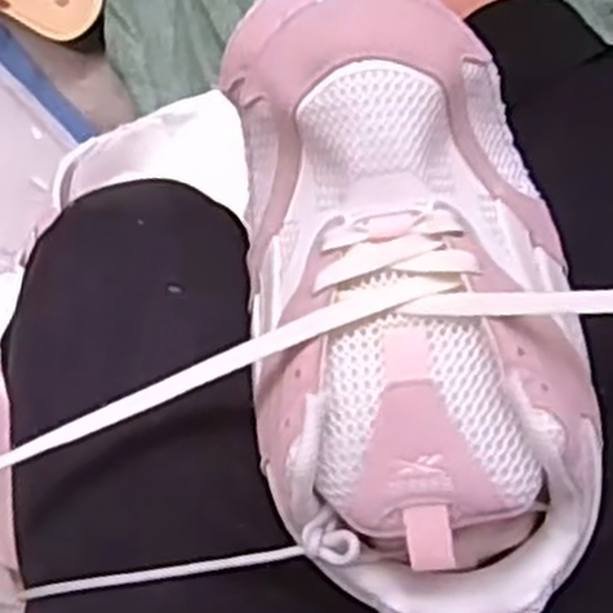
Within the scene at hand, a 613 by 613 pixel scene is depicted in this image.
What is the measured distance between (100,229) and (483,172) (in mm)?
154

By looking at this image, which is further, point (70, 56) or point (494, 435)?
point (70, 56)

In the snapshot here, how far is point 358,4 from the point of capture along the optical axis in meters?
0.364

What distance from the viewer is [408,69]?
35.6cm

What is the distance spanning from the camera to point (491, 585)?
14.10 inches

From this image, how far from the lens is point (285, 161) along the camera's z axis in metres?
0.386

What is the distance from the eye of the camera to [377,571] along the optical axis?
14.36 inches

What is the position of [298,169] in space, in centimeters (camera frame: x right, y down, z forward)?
(-0.3, -5.3, 38.4)

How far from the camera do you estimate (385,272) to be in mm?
351

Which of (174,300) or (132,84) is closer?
(174,300)

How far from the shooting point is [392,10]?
0.362m

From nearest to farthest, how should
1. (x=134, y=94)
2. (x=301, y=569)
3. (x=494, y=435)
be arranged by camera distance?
(x=494, y=435)
(x=301, y=569)
(x=134, y=94)

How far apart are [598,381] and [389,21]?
16.1cm

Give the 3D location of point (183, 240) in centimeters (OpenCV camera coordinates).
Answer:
(-4.9, -2.6, 39.7)

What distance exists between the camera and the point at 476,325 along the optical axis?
345 millimetres

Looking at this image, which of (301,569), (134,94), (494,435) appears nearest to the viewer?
(494,435)

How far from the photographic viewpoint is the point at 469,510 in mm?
337

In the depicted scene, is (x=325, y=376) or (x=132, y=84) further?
(x=132, y=84)

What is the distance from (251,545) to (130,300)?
10.2 centimetres

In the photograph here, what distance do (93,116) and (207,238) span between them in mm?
452

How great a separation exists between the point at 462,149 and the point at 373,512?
0.141 m

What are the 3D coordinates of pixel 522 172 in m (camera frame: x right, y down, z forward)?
(0.088, -0.055, 0.399)

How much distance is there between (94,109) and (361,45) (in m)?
0.503
